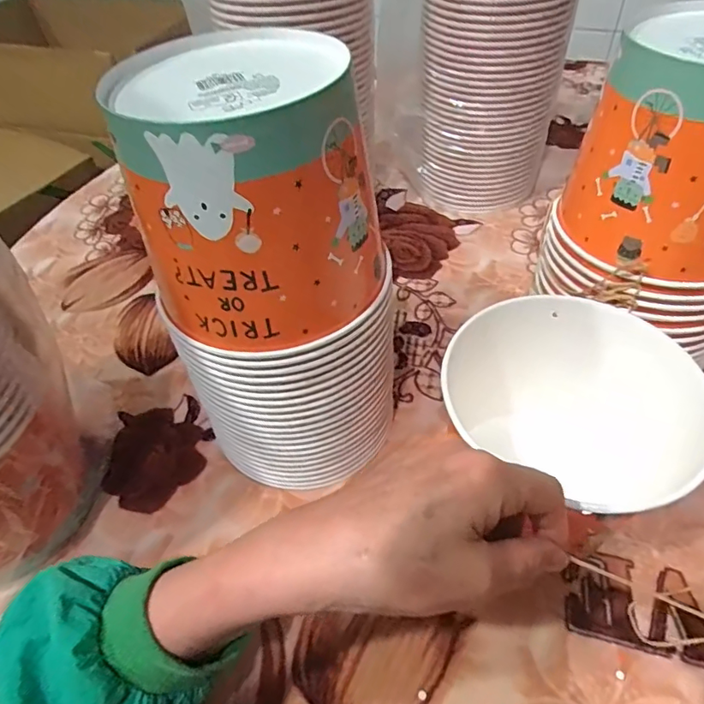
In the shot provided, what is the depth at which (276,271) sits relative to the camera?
27.2cm

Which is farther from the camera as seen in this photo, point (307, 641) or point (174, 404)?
point (174, 404)

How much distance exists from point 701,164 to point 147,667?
0.41m

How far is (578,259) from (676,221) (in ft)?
0.24

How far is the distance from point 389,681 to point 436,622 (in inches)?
1.92

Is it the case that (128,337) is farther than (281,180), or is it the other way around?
(128,337)

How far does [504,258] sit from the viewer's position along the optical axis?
616 millimetres

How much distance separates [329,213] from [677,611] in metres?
0.35

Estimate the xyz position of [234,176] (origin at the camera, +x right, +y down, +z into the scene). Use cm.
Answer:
(-5.4, -8.1, 23.6)

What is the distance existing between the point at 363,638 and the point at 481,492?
0.656 feet

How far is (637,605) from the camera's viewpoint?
35.6cm

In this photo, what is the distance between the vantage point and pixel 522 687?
329 mm

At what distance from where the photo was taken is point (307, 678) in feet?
1.11

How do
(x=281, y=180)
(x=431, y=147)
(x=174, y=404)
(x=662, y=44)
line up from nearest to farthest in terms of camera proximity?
(x=281, y=180)
(x=662, y=44)
(x=174, y=404)
(x=431, y=147)

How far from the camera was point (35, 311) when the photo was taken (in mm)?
355

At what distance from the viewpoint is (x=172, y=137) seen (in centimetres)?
22.5

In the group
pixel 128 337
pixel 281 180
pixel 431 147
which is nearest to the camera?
pixel 281 180

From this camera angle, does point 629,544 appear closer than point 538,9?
Yes

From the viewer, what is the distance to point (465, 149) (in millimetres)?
615

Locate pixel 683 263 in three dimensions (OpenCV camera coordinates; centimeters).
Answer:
(22.5, -6.0, 34.8)

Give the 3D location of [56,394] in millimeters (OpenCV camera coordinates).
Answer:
(-202, 29, 351)

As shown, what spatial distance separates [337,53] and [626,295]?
0.26 metres

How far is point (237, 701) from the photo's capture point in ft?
1.08
